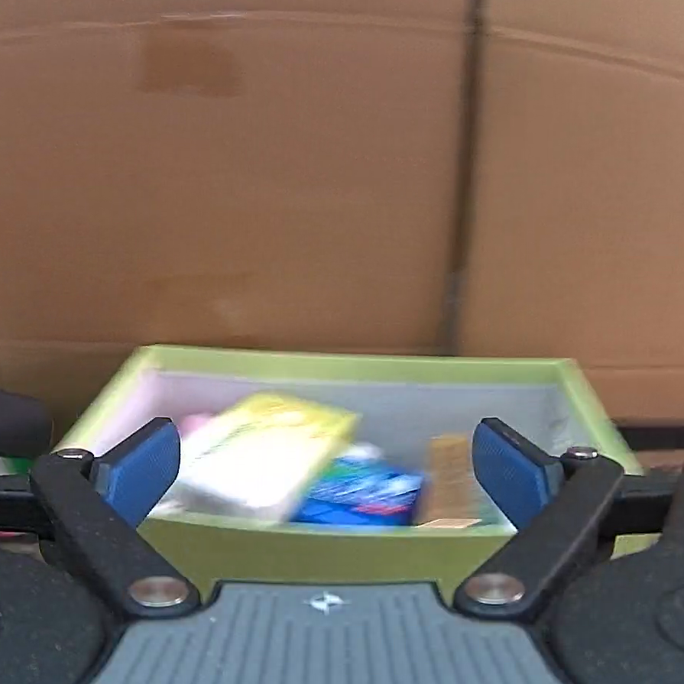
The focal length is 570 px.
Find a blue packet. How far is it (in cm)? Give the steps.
Pixel: (367, 493)
Opposite edges: (313, 483), (420, 492)
Size in pixels = √((420 − 313)² + (492 − 483)²) = 107 px
Actual size ≈ 5.6 cm
Depth = focal length × actual size / size in pixels = 570 × 5.6 / 107 = 29.8 cm
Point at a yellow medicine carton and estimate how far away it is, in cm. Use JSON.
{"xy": [268, 458], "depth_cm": 28.6}
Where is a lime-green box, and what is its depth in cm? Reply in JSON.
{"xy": [325, 558], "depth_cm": 21.4}
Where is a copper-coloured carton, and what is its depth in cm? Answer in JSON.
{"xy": [452, 478], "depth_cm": 29.2}
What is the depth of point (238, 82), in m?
0.33
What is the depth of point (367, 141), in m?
0.34
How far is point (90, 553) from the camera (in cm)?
6.1
